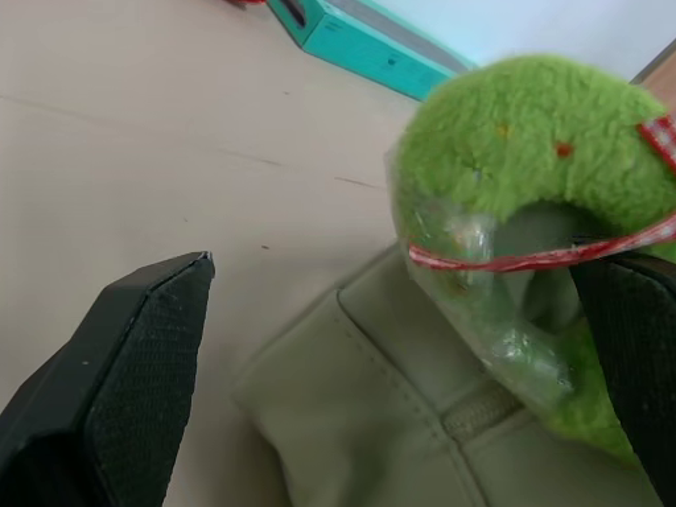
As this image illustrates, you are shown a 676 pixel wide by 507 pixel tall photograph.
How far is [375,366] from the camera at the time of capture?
131mm

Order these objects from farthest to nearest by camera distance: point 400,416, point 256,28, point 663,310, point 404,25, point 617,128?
point 404,25, point 256,28, point 400,416, point 617,128, point 663,310

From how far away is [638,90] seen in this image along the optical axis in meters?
0.097

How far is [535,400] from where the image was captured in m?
0.098

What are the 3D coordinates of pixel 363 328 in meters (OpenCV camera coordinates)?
(0.007, 0.019, 0.132)

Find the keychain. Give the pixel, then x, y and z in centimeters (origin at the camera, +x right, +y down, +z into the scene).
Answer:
(519, 145), at (3.4, -2.0, 9.5)

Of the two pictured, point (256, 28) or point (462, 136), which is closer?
point (462, 136)

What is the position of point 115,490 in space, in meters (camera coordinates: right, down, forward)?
(-0.026, 0.028, 0.063)

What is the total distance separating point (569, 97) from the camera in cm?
9.5

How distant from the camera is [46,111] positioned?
8.57 inches

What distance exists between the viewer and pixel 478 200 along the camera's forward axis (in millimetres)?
95

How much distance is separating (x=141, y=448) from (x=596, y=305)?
0.077m

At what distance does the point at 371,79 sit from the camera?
57.1 cm

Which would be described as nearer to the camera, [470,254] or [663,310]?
[663,310]

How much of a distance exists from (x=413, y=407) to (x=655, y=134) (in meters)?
0.078

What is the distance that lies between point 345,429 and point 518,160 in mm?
83

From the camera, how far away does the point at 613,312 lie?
0.086 m

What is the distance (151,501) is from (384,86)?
57.1 cm
